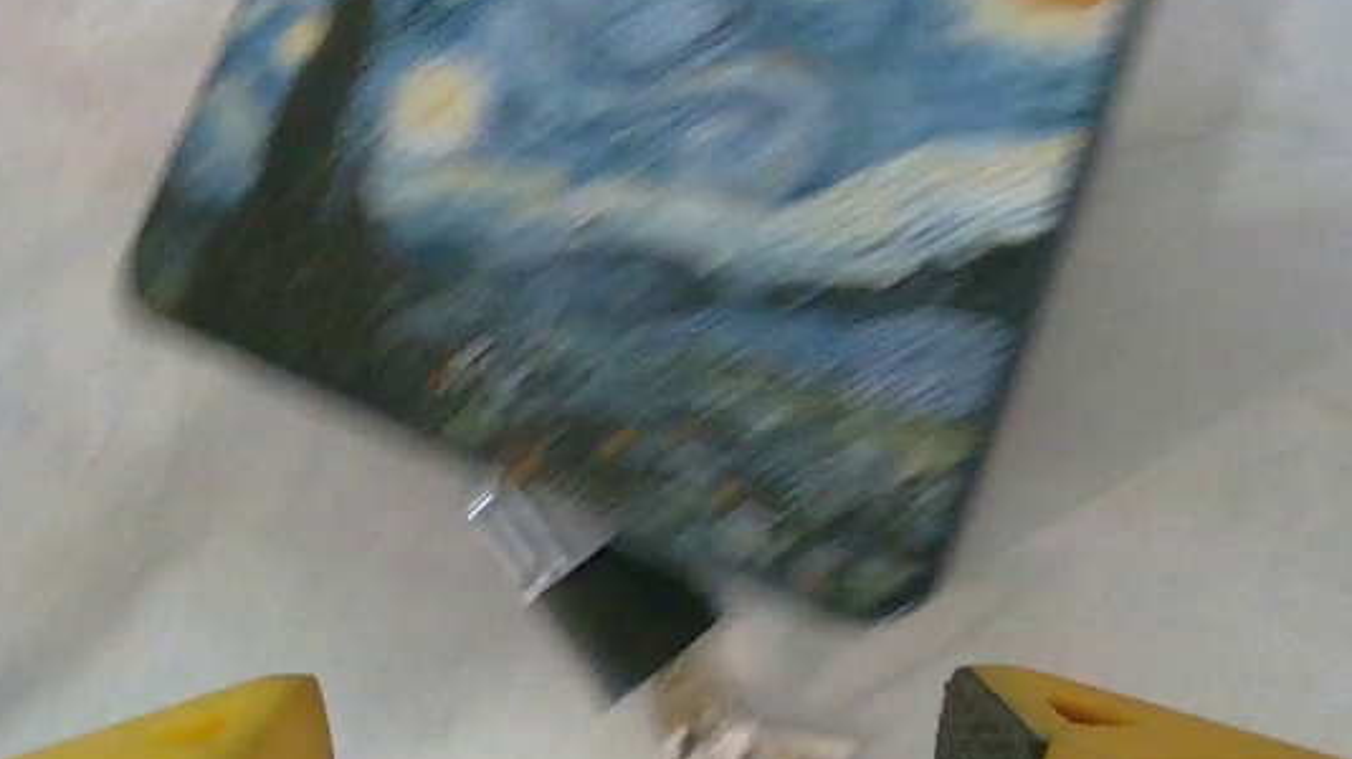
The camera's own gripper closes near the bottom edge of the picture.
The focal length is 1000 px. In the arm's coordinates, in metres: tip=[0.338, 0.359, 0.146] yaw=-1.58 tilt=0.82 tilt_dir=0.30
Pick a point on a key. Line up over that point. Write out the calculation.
Key: pixel (765, 755)
Where the gripper would land: (824, 694)
Offset right in the image ≈ -0.014 m
Offset up in the image ≈ -0.012 m
Image right, in the arm's axes = (cos(yaw), sin(yaw)) = (cos(-1.58), sin(-1.58)) = (-0.009, -1.000)
Image up, in the arm's axes = (-sin(yaw), cos(yaw)) = (1.000, -0.009)
Move = offset right * image right + offset up * image up = -0.014 * (-0.009, -1.000) + (-0.012) * (1.000, -0.009) = (-0.012, 0.014) m
New position = tip + move = (0.338, 0.359) + (-0.012, 0.014) = (0.326, 0.373) m
Distance to move = sqrt((-0.012)^2 + 0.014^2) = 0.018 m
Already lined up (within 0.02 m)? 0.018 < 0.02, so yes
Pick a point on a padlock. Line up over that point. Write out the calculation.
Padlock: pixel (619, 616)
Where the gripper would land: (824, 694)
Offset right in the image ≈ -0.042 m
Offset up in the image ≈ 0.017 m
Image right, in the arm's axes = (cos(yaw), sin(yaw)) = (cos(-1.58), sin(-1.58)) = (-0.009, -1.000)
Image up, in the arm's axes = (-sin(yaw), cos(yaw)) = (1.000, -0.009)
Move = offset right * image right + offset up * image up = -0.042 * (-0.009, -1.000) + 0.017 * (1.000, -0.009) = (0.017, 0.042) m
New position = tip + move = (0.338, 0.359) + (0.017, 0.042) = (0.355, 0.401) m
Distance to move = sqrt(0.017^2 + 0.042^2) = 0.045 m
Already lined up (within 0.02 m)? 0.045 >= 0.02, so no
